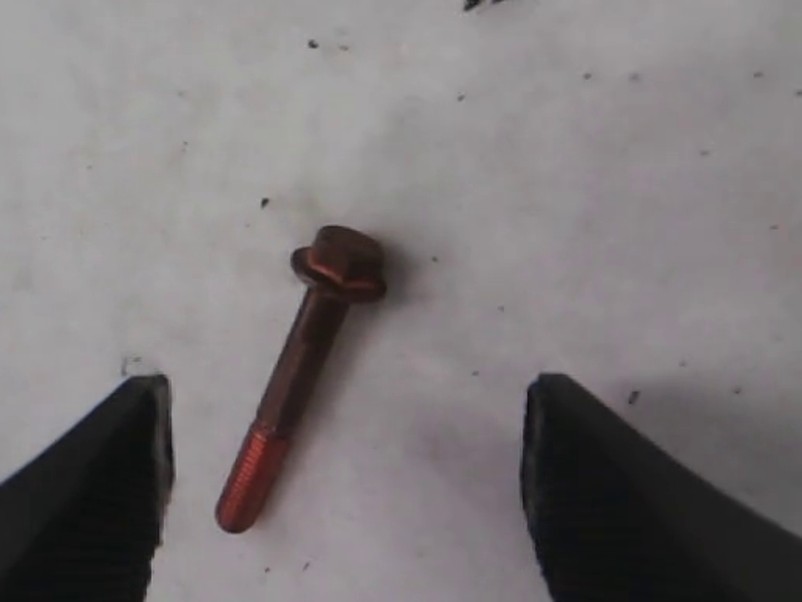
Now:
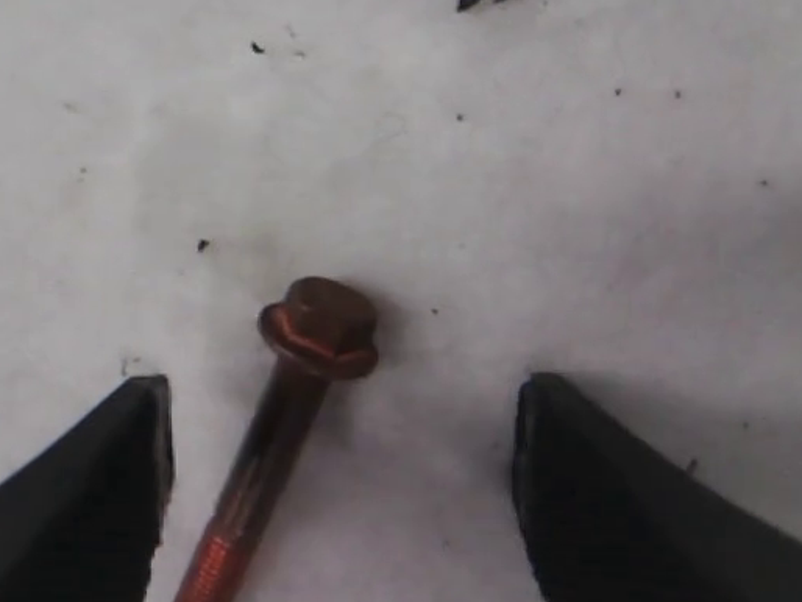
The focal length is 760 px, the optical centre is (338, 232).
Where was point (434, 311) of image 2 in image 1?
[434, 259]
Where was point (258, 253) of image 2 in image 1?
[304, 210]
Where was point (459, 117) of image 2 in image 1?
[461, 97]
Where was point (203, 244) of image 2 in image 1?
[265, 201]
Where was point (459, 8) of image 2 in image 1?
[465, 8]
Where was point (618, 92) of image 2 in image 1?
[592, 76]
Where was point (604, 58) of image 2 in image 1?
[582, 47]
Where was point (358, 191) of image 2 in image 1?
[382, 159]
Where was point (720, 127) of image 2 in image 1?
[677, 105]
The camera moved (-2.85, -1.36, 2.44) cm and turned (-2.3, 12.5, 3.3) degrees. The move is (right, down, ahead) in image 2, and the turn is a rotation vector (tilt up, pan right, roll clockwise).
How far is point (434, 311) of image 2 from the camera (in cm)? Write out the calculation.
Match in image 1: (434, 259)
Lens distortion: small
Without the rotation = (434, 259) rotated by (2.3, -12.5, -3.3) degrees = (268, 228)
Parallax in x = 268 - 434 = -166 px
Pixels from centre = 268 - 338 = -70 px
Depth = (focal length * move right - pixels from centre * move ahead) / parallax = (760 * (-2.85) - (-70) * 2.44) / (-166) = (-2166 - (-170.8)) / (-166) = -1995.2 / (-166) = 12.0 cm
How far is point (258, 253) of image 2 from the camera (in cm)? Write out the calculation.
Match in image 1: (304, 210)
Lens distortion: small
Without the rotation = (304, 210) rotated by (2.3, -12.5, -3.3) degrees = (131, 185)
Parallax in x = 131 - 258 = -127 px
Pixels from centre = 131 - 338 = -207 px
Depth = (focal length * move right - pixels from centre * move ahead) / parallax = (760 * (-2.85) - (-207) * 2.44) / (-127) = (-2166 - (-505.08)) / (-127) = -1660.92 / (-127) = 13.1 cm
